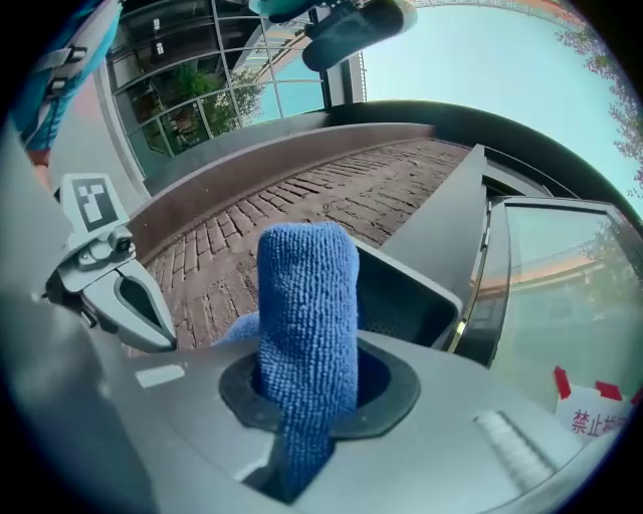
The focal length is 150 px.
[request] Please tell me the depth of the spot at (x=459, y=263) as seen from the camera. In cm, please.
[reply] 18.8
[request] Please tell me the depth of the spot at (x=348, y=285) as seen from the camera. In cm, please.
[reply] 6.7
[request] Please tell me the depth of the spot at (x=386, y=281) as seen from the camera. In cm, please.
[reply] 12.9
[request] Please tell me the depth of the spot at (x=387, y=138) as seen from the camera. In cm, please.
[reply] 128.5
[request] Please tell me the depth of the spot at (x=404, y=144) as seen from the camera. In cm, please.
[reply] 136.4
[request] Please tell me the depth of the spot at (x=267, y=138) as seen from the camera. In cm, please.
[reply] 286.3
